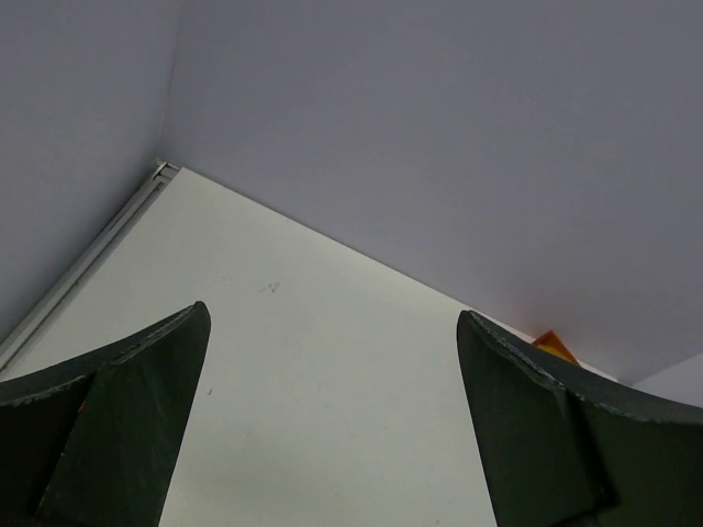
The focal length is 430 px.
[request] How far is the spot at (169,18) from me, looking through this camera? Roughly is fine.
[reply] 58 centimetres.
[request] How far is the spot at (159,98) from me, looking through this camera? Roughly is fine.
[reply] 68 centimetres.
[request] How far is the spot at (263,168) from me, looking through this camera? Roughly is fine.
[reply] 78 centimetres.
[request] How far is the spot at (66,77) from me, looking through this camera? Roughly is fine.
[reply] 42 centimetres.
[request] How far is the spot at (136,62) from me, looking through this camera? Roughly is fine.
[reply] 55 centimetres.
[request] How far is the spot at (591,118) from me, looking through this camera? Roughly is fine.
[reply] 61 centimetres.
